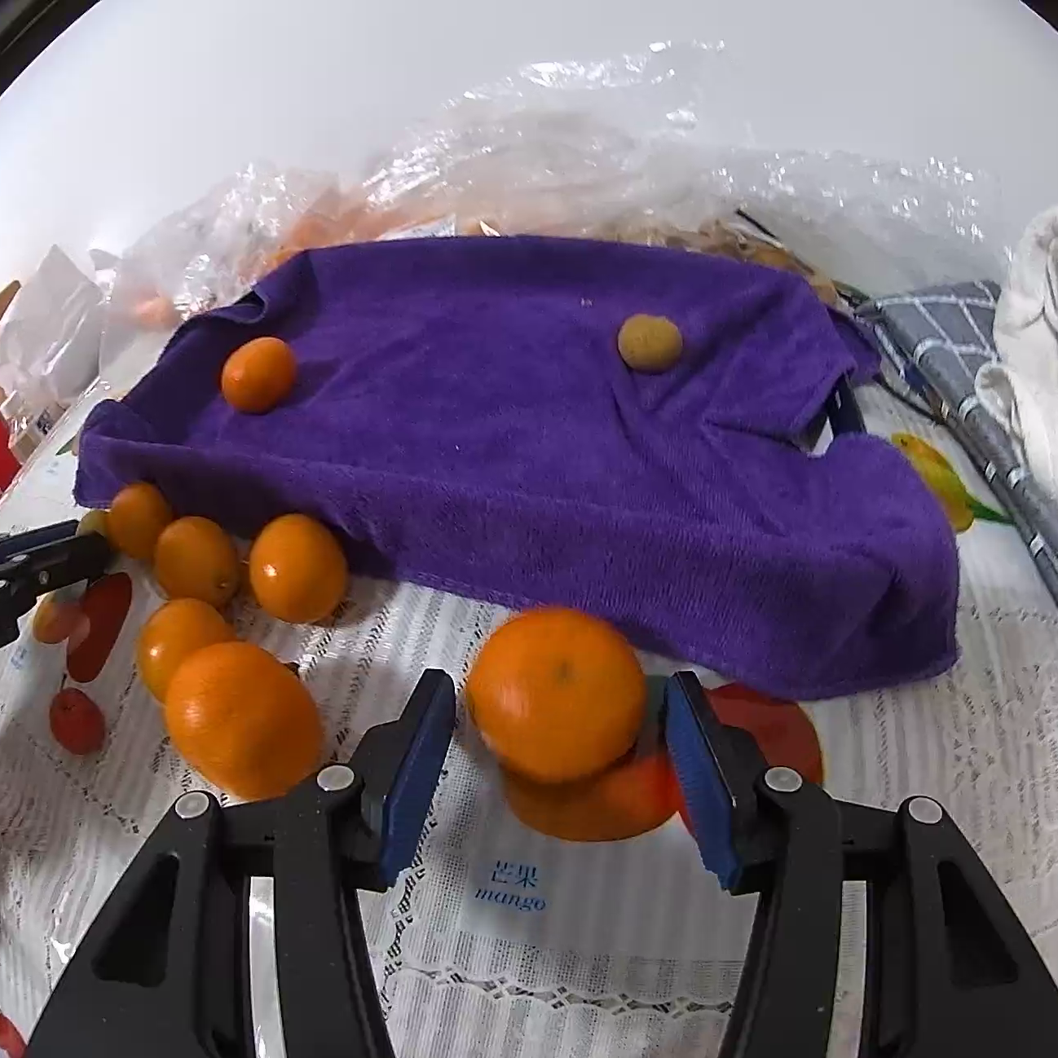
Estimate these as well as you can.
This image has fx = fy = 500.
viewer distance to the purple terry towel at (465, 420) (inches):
8
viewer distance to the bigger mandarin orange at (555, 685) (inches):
4
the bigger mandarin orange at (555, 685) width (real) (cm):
4
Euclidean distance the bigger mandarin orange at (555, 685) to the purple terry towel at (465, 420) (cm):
13
